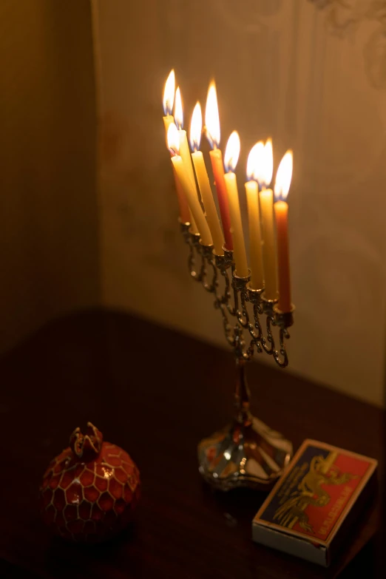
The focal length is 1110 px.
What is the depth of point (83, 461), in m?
0.56
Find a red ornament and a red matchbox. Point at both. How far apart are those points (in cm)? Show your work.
Red ornament: at (89, 489), depth: about 54.6 cm
Red matchbox: at (314, 501), depth: about 56.8 cm
Gap in the image plane: about 11.3 cm
Depth gap = 56.8 - 54.6 = 2.2 cm
Total distance = sqrt(gap in the image plane^2 + depth gap^2) = sqrt(11.3^2 + 2.2^2) = 11.5 cm
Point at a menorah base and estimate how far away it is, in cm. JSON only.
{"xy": [244, 456], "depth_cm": 59.3}
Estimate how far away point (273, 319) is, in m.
0.53
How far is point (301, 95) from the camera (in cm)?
66.8
